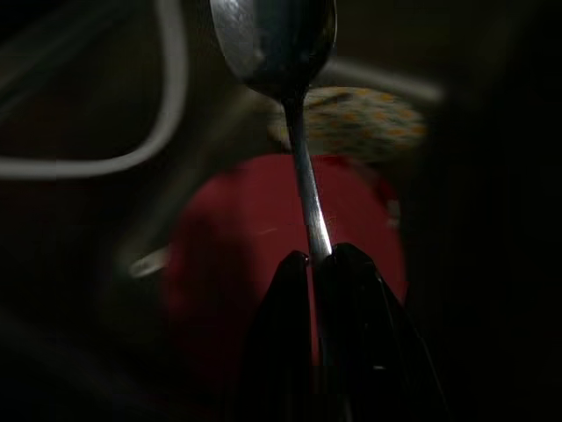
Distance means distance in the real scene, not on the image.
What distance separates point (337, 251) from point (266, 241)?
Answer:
16.8 cm.
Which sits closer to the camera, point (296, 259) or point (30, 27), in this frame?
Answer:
Point (296, 259).
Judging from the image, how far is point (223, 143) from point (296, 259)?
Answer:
33.6 cm.
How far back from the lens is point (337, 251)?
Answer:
10.1 cm.
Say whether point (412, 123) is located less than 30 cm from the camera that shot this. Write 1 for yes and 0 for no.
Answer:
0
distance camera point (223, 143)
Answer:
41.4 cm.
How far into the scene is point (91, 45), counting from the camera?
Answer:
25.6 cm.
